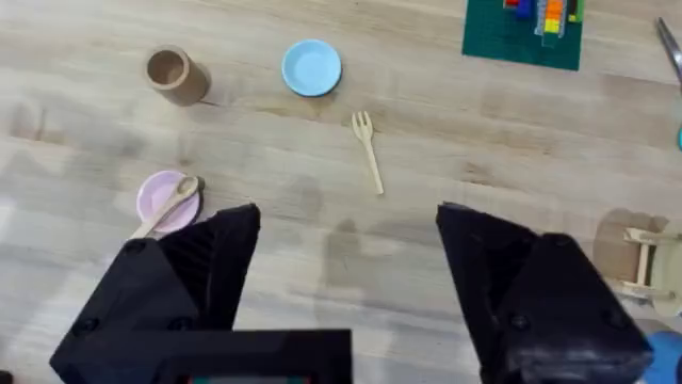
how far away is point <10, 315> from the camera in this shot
~19.2 inches
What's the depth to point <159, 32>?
~21.2 inches
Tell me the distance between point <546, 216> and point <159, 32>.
~22.7 inches
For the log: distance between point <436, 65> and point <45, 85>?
~20.9 inches
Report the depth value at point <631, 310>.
~19.4 inches
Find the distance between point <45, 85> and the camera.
~20.8 inches
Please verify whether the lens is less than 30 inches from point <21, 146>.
Yes
